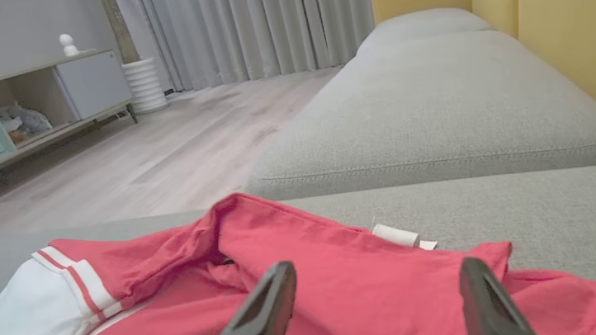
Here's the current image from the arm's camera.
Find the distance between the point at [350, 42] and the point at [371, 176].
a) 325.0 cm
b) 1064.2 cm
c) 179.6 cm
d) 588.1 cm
a)
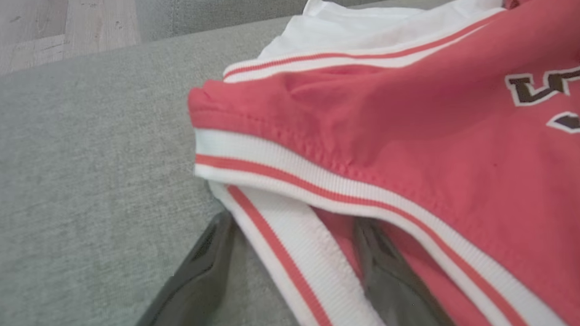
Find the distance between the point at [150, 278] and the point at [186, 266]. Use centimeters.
1.7 cm
